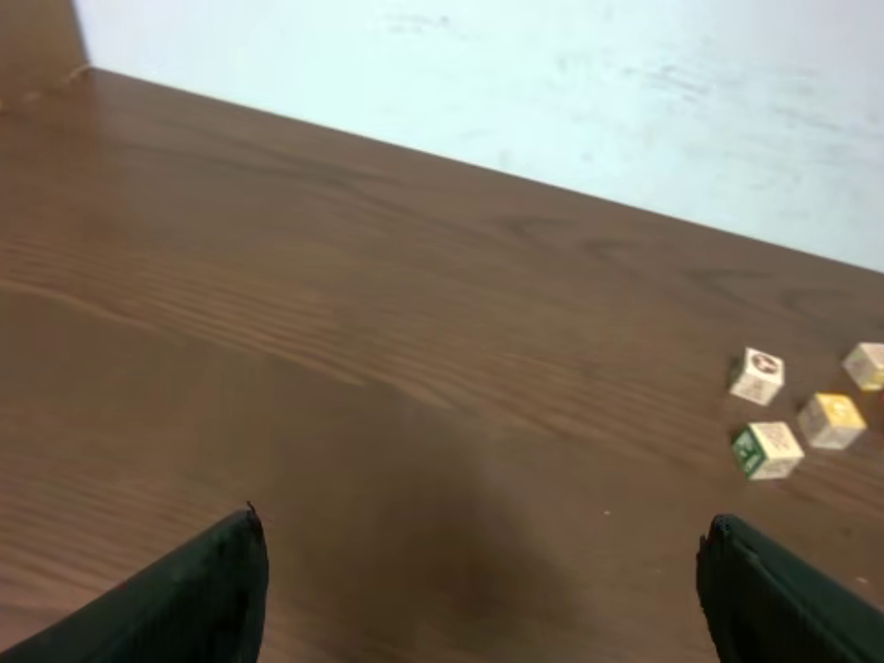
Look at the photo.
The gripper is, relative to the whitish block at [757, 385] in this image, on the left.
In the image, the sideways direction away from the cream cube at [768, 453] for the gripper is left.
